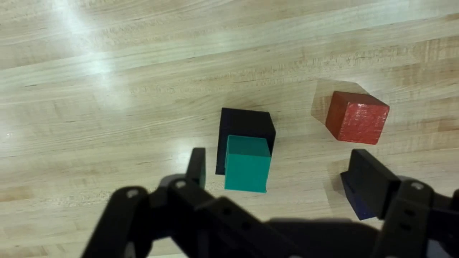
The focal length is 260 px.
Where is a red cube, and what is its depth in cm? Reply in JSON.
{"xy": [357, 111], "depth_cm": 30.9}
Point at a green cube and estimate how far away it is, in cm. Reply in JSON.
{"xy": [247, 163], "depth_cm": 27.0}
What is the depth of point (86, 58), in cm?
34.9
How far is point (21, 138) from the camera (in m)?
0.405
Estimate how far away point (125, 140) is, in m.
0.398
